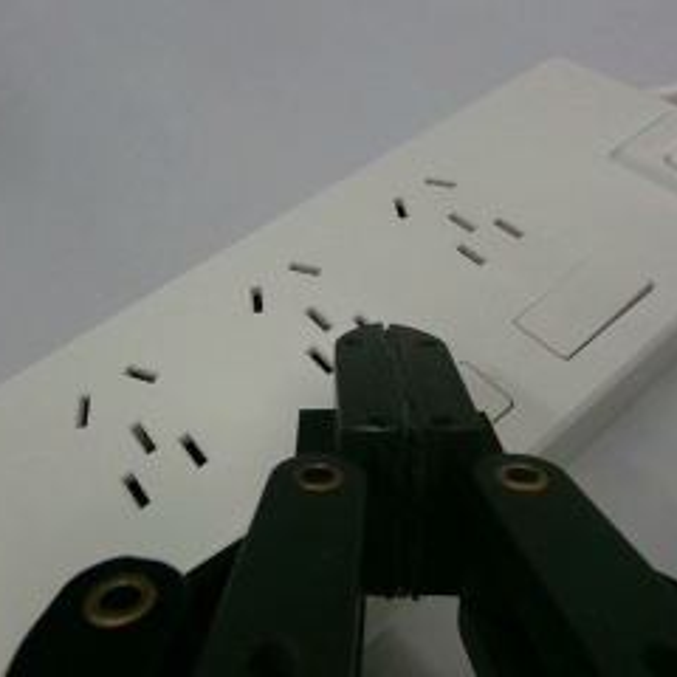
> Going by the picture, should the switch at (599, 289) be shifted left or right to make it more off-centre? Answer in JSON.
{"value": "right"}
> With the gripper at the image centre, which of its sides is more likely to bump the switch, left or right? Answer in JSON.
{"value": "right"}
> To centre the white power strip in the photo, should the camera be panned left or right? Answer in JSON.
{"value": "right"}
